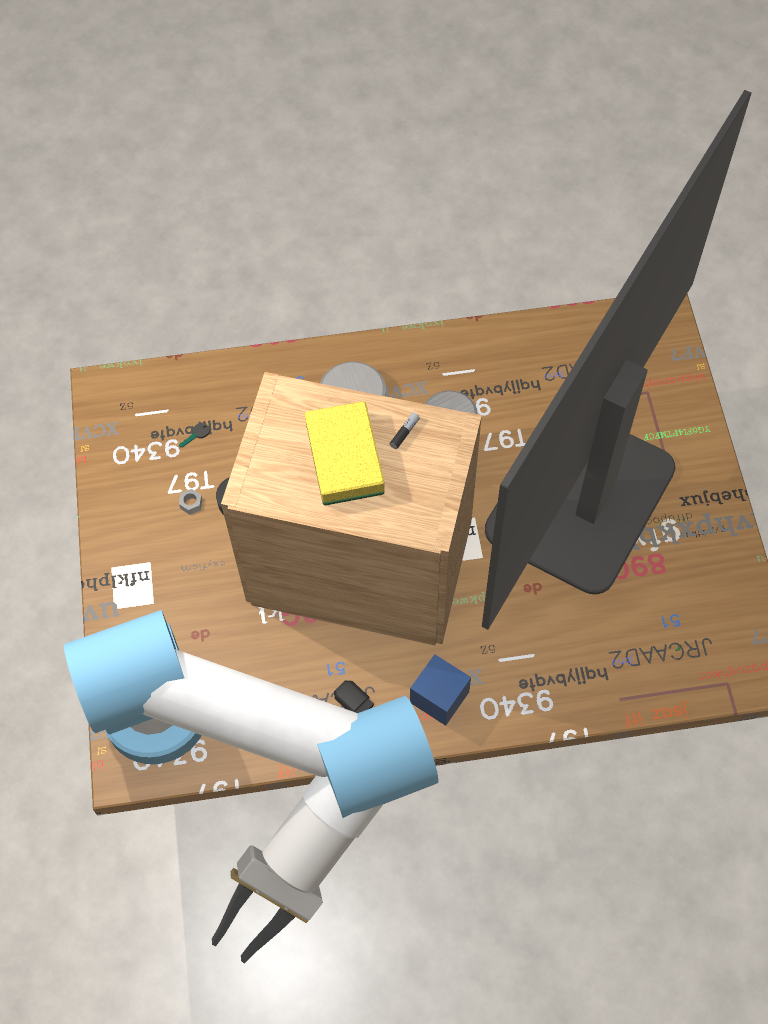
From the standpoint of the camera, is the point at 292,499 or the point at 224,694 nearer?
the point at 224,694

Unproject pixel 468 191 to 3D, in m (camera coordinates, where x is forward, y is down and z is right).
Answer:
(2.695, -0.624, 0.164)

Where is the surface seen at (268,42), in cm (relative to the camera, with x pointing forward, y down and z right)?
(288.1, -97.7, -24.0)

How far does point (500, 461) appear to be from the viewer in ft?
5.682

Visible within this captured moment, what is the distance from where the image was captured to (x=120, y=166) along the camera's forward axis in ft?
8.974

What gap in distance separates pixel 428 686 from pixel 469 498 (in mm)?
216

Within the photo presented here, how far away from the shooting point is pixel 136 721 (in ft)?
4.780

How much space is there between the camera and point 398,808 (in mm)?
2145

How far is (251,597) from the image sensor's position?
1.625 meters

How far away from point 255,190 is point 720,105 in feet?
3.120

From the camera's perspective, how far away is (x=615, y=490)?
170.0 centimetres

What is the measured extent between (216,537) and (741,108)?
2.535 ft

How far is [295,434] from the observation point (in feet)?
4.796

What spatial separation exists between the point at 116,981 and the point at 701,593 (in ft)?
3.433

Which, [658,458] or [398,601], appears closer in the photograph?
[398,601]

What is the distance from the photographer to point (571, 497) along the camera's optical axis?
5.565ft

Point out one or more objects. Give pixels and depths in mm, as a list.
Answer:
- block (440, 689): 1545 mm
- battery (404, 430): 1450 mm

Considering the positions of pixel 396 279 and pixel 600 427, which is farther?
pixel 396 279
